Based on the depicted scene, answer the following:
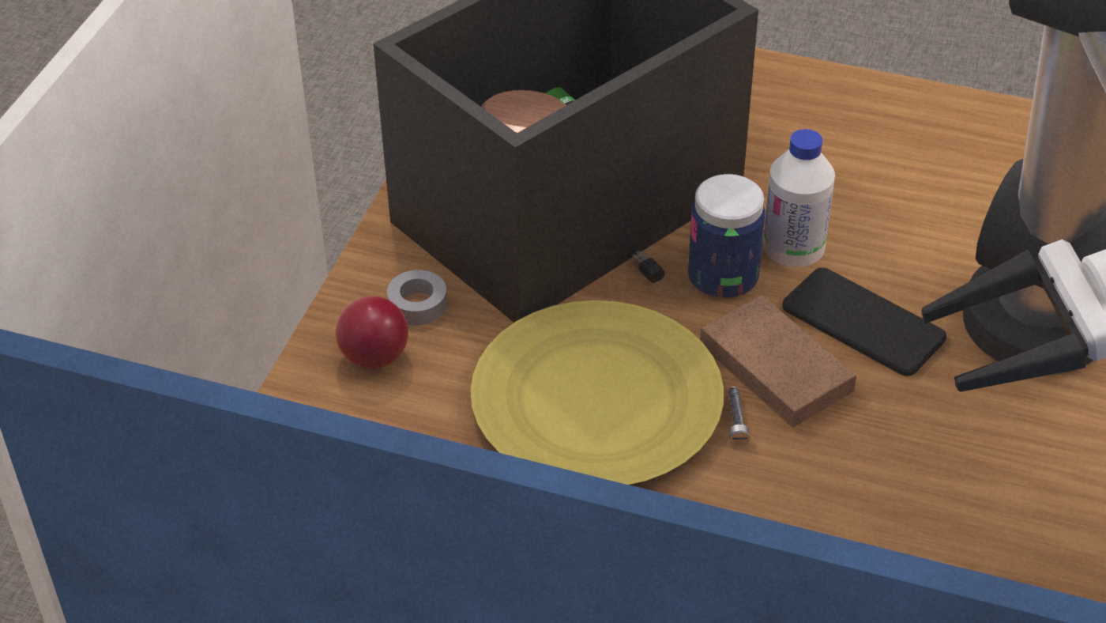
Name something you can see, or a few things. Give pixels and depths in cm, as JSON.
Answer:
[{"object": "plate", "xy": [598, 390], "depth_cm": 162.2}, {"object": "box", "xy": [777, 360], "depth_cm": 162.1}]

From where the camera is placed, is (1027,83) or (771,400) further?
(1027,83)

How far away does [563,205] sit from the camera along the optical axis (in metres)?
1.62

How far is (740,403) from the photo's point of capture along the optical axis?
1.60 m

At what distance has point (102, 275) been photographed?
186.9 centimetres

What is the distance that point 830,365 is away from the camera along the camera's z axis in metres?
1.62

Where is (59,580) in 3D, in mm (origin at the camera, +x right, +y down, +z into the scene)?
(-371, 202, 1344)

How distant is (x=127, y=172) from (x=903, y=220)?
0.80 metres

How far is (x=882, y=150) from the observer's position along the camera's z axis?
186.6cm

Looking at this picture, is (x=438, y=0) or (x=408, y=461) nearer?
(x=408, y=461)

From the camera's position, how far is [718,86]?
5.556ft

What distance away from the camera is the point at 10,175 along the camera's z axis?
1655 millimetres

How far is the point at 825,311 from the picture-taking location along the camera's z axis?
1686mm

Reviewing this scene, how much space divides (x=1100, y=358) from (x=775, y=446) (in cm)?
33.4

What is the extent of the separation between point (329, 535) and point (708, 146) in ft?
2.30

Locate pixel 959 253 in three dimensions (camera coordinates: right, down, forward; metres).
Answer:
(0.399, -0.057, 1.754)

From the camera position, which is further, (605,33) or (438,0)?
(438,0)

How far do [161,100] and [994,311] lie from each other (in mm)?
896
